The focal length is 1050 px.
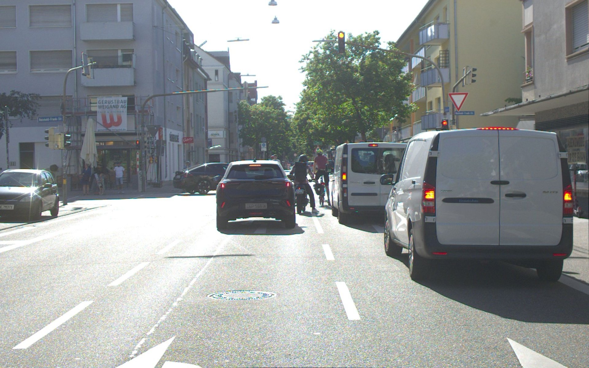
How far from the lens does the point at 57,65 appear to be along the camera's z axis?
65697 millimetres

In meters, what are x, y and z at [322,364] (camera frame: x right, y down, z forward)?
(0.22, 1.34, 7.72)

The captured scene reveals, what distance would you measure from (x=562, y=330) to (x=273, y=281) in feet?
15.0

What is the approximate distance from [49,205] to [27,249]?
36.8 ft

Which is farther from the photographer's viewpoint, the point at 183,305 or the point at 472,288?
the point at 472,288

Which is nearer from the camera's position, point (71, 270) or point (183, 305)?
point (183, 305)

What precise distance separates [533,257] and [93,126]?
54.4 metres

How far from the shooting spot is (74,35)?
65411 mm

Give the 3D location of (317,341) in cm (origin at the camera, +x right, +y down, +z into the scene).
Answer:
(21, 133, 875)

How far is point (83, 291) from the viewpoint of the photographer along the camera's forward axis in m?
12.4

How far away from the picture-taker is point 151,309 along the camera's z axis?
35.2 feet

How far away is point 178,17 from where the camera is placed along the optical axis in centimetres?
7357

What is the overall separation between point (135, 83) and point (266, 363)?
57652 mm

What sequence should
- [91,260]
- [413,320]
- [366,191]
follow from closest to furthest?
[413,320] < [91,260] < [366,191]

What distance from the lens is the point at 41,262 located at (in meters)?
16.4

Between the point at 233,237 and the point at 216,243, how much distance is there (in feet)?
4.37

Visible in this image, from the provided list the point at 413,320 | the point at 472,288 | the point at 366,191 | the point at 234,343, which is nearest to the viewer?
the point at 234,343

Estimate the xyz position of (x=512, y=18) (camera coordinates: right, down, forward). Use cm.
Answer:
(1363, -996, 6514)

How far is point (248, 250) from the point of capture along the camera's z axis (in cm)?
1758

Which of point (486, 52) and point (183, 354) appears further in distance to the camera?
point (486, 52)

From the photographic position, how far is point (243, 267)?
14.8m

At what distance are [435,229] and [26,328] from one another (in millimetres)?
4888

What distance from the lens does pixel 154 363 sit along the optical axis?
25.5 feet
